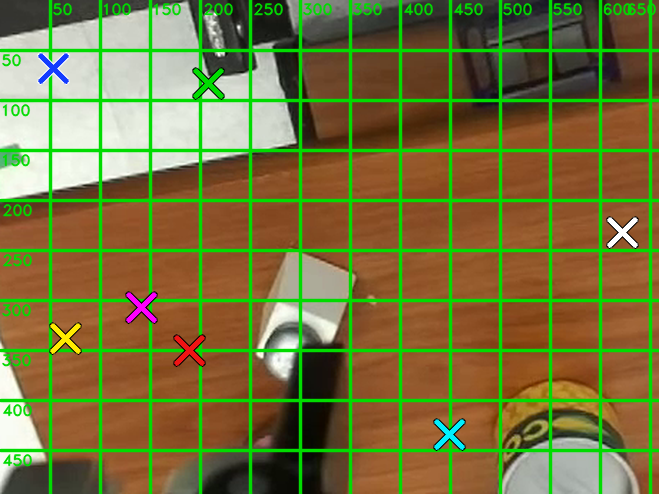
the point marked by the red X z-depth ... 21in
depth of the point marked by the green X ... 48in
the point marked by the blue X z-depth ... 49in
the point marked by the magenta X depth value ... 21in
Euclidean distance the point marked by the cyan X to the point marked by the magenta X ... 7in
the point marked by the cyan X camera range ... 21in
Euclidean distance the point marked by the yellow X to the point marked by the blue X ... 30in
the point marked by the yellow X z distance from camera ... 21in
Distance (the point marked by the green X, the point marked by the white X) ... 32in
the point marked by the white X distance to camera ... 19in
